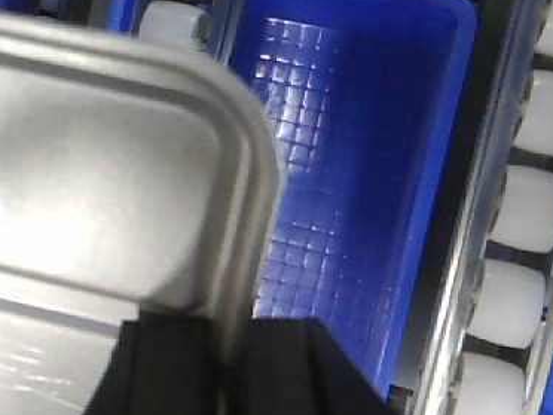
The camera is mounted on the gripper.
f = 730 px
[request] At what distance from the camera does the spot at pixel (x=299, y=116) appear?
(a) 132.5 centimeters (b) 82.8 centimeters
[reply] b
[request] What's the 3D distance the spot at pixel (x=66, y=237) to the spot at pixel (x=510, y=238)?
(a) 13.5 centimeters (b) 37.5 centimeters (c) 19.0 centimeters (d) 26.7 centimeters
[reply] c
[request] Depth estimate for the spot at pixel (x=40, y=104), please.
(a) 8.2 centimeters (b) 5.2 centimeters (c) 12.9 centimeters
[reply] c
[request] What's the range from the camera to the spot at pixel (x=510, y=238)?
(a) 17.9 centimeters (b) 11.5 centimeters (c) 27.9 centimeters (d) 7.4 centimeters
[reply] c
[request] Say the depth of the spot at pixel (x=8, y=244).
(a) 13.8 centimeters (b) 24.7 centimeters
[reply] a
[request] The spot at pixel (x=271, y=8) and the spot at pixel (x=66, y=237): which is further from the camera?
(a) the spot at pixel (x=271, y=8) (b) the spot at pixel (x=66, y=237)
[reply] a
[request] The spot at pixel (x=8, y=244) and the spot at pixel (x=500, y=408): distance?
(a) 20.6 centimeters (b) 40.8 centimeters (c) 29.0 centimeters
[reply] a
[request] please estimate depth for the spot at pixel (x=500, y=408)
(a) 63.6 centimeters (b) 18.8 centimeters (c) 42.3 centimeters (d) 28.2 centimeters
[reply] d
